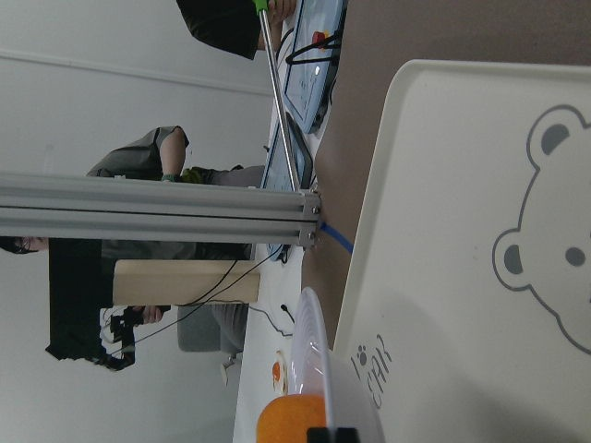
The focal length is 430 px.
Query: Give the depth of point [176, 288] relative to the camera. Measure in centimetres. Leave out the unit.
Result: 116.9
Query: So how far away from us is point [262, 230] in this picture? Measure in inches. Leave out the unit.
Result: 20.6
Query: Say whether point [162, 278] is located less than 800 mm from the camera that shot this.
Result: no
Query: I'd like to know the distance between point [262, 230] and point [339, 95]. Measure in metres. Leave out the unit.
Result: 0.186
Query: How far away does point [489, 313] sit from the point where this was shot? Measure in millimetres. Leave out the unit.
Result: 264
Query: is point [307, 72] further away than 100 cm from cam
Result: no
